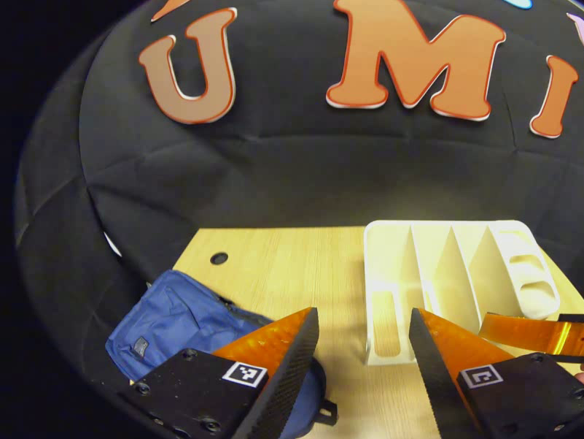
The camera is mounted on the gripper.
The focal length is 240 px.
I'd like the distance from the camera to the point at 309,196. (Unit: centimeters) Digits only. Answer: 62.8
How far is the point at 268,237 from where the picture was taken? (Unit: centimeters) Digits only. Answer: 70.7
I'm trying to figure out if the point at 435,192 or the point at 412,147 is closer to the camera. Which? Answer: point at 412,147
